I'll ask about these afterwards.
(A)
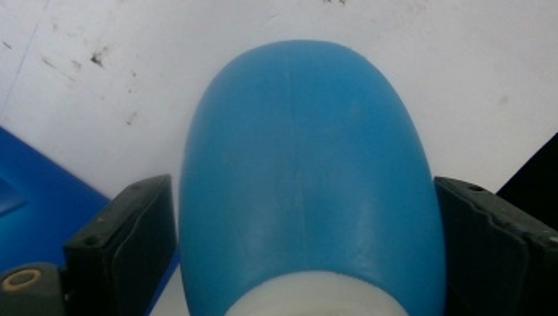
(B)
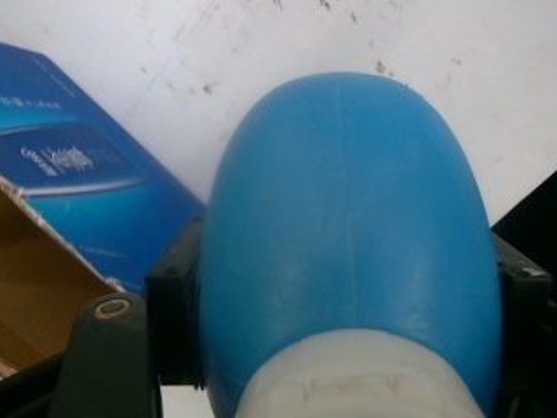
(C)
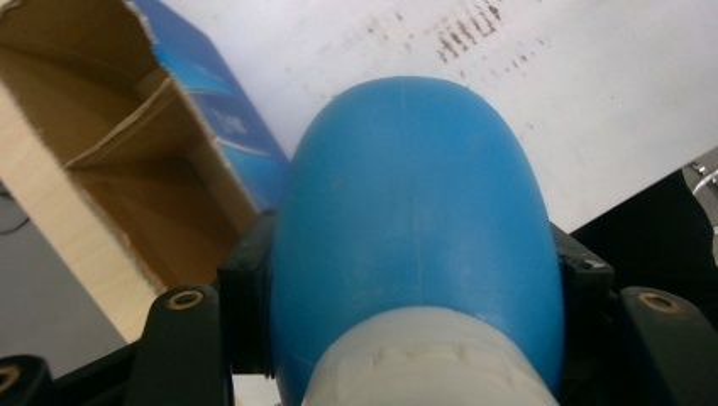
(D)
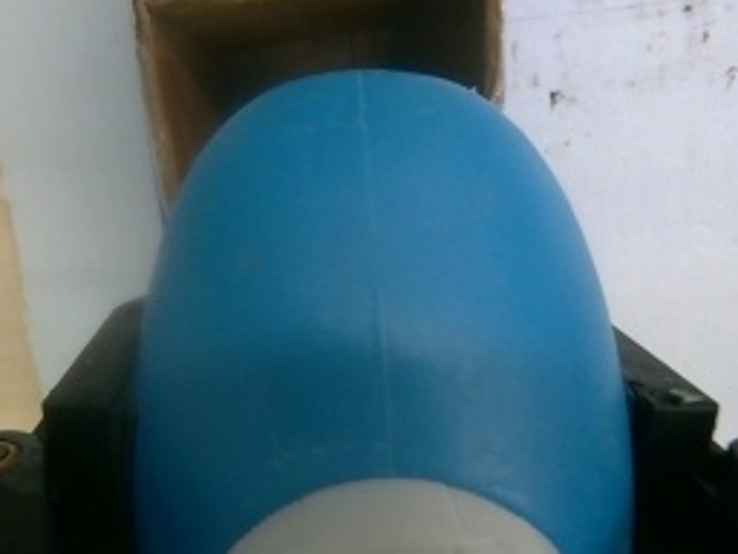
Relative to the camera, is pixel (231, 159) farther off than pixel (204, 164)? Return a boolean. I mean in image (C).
false

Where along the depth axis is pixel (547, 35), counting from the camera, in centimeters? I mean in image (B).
Pixel (547, 35) lies at roughly 28.0 cm from the camera.

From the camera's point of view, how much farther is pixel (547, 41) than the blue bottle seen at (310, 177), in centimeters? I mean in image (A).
Measured from the camera, pixel (547, 41) sits behind the blue bottle seen at (310, 177) by 13.3 cm.

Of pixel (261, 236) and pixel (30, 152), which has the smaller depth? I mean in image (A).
Pixel (261, 236) and pixel (30, 152) differ in depth, and the closer of them is pixel (261, 236).

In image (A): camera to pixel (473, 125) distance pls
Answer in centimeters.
From the lens, pixel (473, 125) is about 21.6 cm away.

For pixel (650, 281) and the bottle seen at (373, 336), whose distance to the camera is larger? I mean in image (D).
Between pixel (650, 281) and the bottle seen at (373, 336), the greater distance from the camera belongs to pixel (650, 281).

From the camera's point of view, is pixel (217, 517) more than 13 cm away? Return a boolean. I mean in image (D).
false

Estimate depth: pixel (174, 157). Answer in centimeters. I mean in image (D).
The distance between the lens and pixel (174, 157) is 18.3 cm.

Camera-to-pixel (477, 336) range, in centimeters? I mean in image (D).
The camera is separated from pixel (477, 336) by 7.0 cm.

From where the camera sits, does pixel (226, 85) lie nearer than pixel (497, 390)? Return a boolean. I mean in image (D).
false

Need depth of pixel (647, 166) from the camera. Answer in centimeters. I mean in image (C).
The z-distance from the camera to pixel (647, 166) is 38.0 cm.

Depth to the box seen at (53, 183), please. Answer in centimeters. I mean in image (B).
The scene depth at the box seen at (53, 183) is 21.3 cm.

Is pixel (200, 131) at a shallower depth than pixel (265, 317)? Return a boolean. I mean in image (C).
false

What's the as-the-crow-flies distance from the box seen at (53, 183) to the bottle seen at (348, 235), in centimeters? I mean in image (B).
The bottle seen at (348, 235) lies at a distance from the box seen at (53, 183) of about 20.1 cm.

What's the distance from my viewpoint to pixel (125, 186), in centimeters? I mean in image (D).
The scene depth at pixel (125, 186) is 34.0 cm.

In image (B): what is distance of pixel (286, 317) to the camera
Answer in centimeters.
Along the camera's viewing axis, pixel (286, 317) is 6.4 cm out.

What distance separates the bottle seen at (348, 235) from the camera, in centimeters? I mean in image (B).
The camera sees the bottle seen at (348, 235) at a depth of 6.7 cm.

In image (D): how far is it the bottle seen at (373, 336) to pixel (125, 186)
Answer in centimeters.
The distance separating the bottle seen at (373, 336) and pixel (125, 186) is roughly 31.2 cm.

